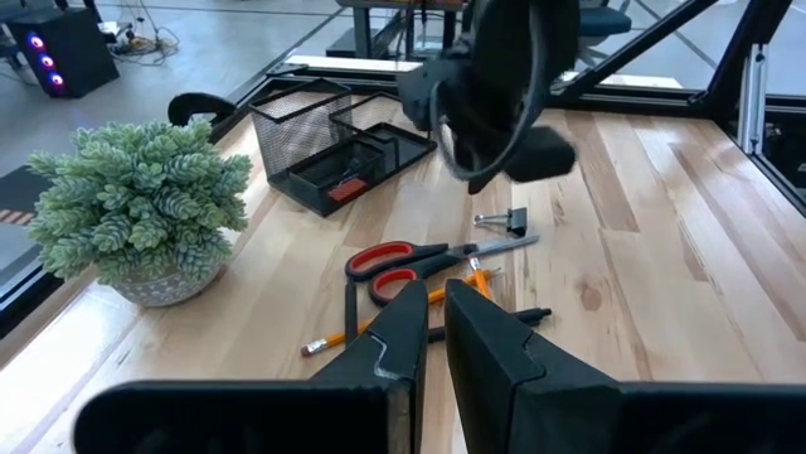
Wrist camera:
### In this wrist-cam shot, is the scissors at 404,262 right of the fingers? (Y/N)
N

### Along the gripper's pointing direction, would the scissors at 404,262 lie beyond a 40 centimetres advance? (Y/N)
N

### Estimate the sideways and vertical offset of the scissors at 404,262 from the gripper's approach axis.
left 1.2 centimetres, then down 10.4 centimetres

